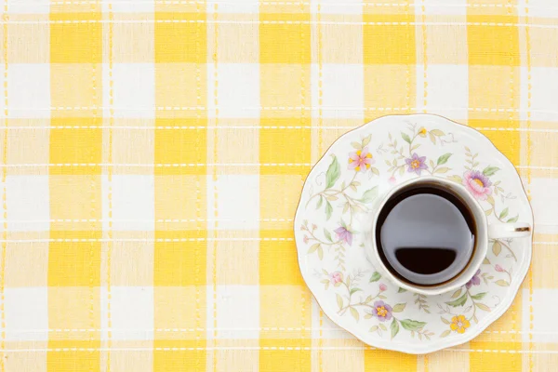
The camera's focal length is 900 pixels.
Not the length, the width: how wide is the cup rim at (475, 253)?
Options: 3.4 cm | 27.0 cm | 6.8 cm | 13.5 cm
Answer: 6.8 cm
Measure the white porcelain cup at (463, 255) for me, longest side.
Options: 9.4 cm | 2.7 cm | 4.1 cm | 6.2 cm
Answer: 9.4 cm
What does the coffee cup at (431, 234) measure lengthwise?
Options: 9.7 cm | 23.4 cm | 36.4 cm | 15.1 cm
Answer: 9.7 cm
